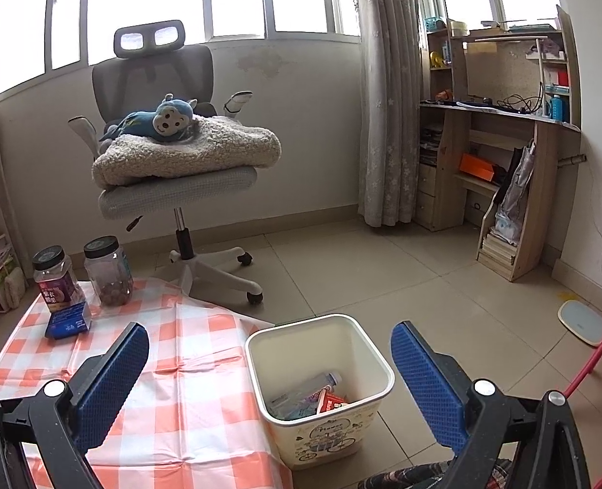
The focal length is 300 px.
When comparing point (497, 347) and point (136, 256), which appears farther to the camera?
point (136, 256)

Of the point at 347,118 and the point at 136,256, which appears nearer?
the point at 136,256

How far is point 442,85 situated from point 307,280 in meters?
1.513

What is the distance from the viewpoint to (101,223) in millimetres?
1332

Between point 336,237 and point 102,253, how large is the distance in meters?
1.205

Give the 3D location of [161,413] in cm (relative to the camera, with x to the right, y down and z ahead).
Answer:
(-21.4, 27.0, 38.3)

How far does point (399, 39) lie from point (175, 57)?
1.088 meters

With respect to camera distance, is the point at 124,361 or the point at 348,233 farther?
the point at 348,233

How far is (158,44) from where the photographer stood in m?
0.955

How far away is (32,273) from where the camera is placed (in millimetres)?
1147

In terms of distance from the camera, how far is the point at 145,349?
0.331 ft

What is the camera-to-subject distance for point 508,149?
1221 millimetres

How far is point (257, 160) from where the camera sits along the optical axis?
2.796ft

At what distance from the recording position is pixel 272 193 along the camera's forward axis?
1630mm

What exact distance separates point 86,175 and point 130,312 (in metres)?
1.039

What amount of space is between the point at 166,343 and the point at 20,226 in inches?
56.47

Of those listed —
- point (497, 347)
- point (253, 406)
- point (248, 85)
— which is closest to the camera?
point (253, 406)

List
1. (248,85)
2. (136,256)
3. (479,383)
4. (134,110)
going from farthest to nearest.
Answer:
(136,256), (248,85), (134,110), (479,383)

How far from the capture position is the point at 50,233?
1.214 metres

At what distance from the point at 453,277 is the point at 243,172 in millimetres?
977

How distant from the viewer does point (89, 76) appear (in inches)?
40.58

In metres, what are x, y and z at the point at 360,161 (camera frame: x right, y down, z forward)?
(0.331, -0.451, 1.572)

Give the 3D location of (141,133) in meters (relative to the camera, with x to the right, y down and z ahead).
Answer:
(-0.461, -0.331, 0.746)
